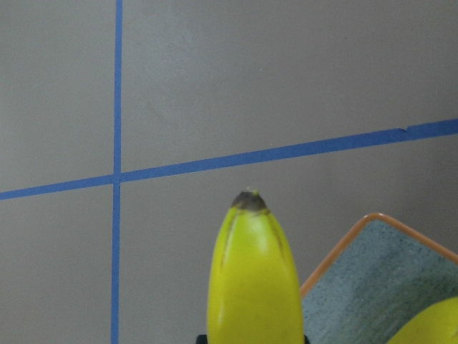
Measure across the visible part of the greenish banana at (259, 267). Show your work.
Physical size ≈ 3.5 cm
Edges: (211, 267), (295, 267)
Size in pixels = 295 − 211 = 84 px
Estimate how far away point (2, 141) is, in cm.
46.0
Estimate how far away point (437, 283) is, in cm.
16.5
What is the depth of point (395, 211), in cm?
22.7
